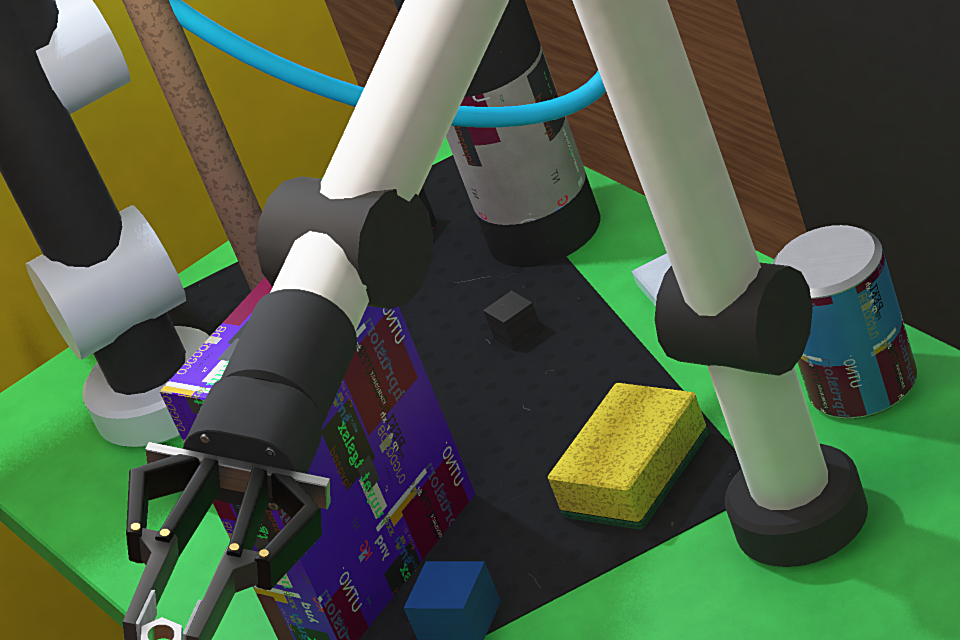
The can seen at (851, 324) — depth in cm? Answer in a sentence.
In camera coordinates, the can seen at (851, 324) has a depth of 189 centimeters.
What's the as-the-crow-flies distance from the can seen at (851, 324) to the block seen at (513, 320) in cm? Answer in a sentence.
The actual distance between the can seen at (851, 324) and the block seen at (513, 320) is close to 30 centimeters.
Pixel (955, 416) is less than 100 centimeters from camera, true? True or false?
false
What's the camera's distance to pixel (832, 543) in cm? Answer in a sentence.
From where the picture was taken, pixel (832, 543) is about 183 centimeters away.
